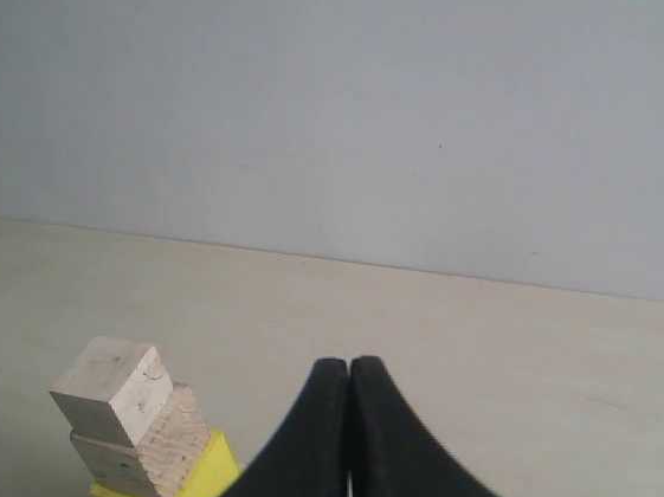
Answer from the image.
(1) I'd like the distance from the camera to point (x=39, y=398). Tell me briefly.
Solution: The camera is separated from point (x=39, y=398) by 61.8 centimeters.
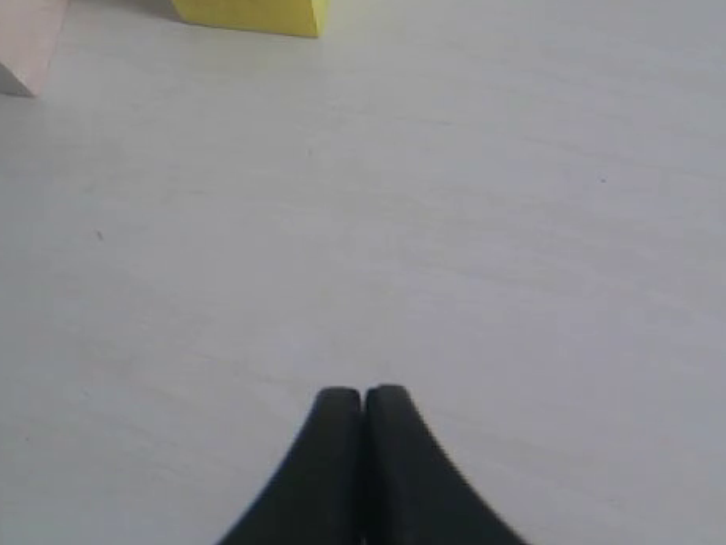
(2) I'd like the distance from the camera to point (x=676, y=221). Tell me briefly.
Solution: The camera is separated from point (x=676, y=221) by 29.4 centimeters.
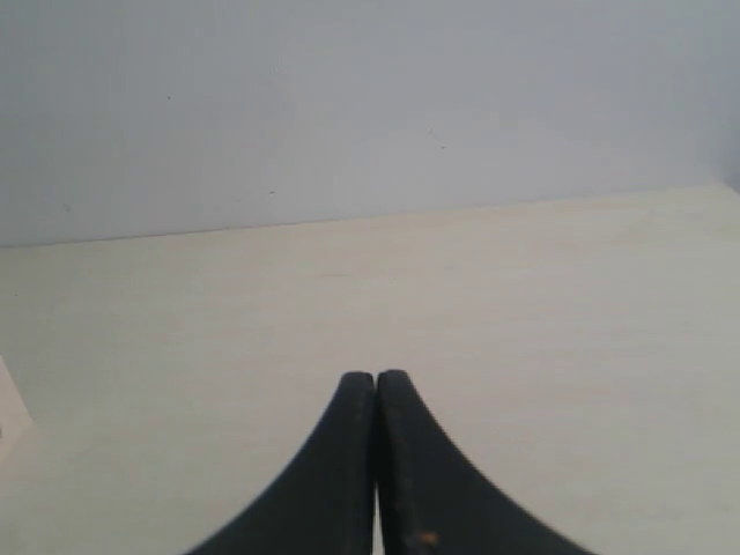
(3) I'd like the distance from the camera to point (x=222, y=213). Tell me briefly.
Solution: The camera is separated from point (x=222, y=213) by 71.0 centimeters.
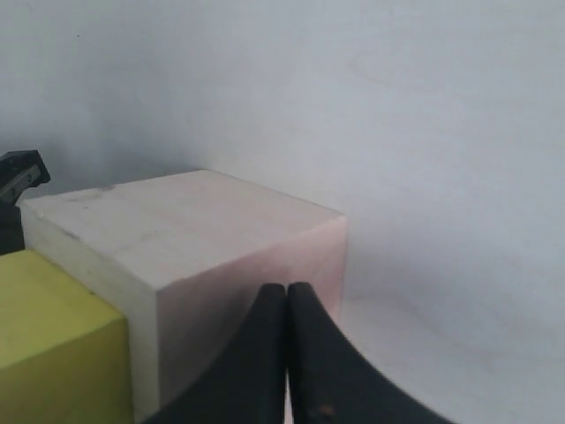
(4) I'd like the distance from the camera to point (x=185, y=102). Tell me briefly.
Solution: The camera is separated from point (x=185, y=102) by 20.5 centimeters.
